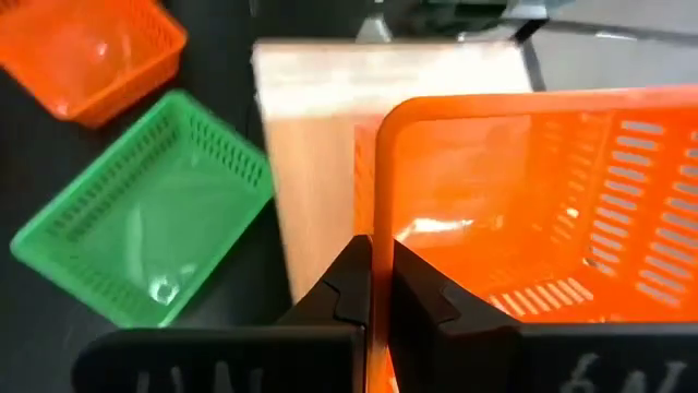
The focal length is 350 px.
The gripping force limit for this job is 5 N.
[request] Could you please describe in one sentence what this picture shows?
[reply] A black gripper holds the edge of an orange plastic basket, with a green basket, another orange basket and a light wood-coloured board-like item on a dark surface below.
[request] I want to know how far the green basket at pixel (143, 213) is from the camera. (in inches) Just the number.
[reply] 11.7
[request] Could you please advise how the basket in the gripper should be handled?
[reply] Please keep a steady grip on its rim and move it slowly so it doesn't swing into the other items.
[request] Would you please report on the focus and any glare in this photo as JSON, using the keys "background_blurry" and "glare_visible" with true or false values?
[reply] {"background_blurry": true, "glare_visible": true}
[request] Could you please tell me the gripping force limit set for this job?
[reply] 5 N
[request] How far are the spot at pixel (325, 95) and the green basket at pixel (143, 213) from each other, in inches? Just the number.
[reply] 7.7
